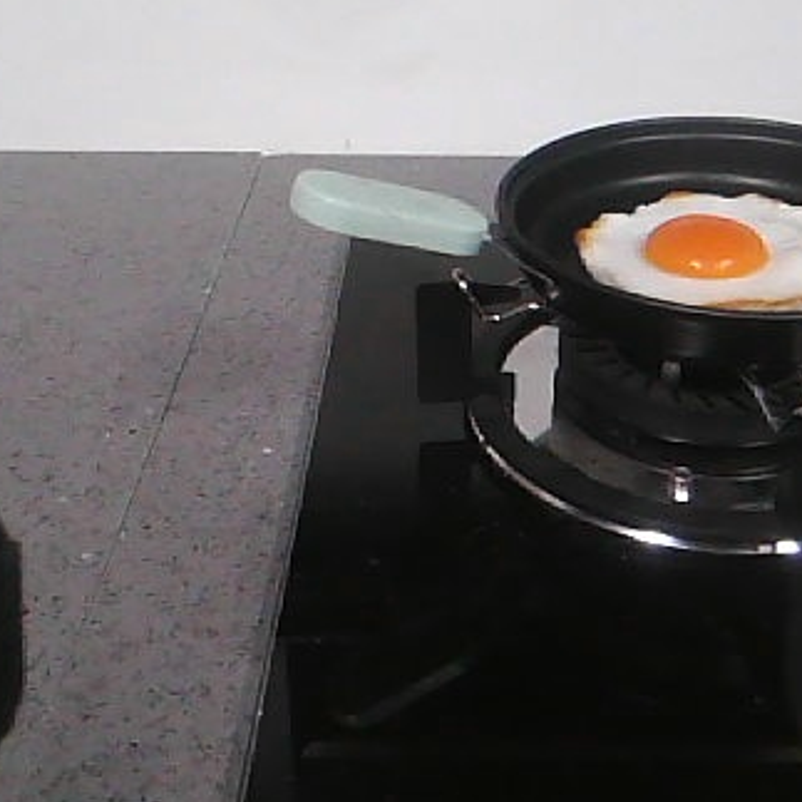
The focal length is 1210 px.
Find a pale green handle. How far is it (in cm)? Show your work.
Location: (371, 209)
Edge pixels: (291, 193), (488, 233)
Size in pixels = sqrt((488 - 291)^2 + (233 - 193)^2) = 201 px
Actual size: about 6.4 cm
Depth = focal length * actual size / size in pixels = 1210 * 6.4 / 201 = 38.5 cm
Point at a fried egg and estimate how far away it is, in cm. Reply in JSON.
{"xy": [691, 247], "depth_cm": 42.9}
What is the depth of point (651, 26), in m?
0.67
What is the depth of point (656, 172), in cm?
50.3
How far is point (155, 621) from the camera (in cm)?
37.5
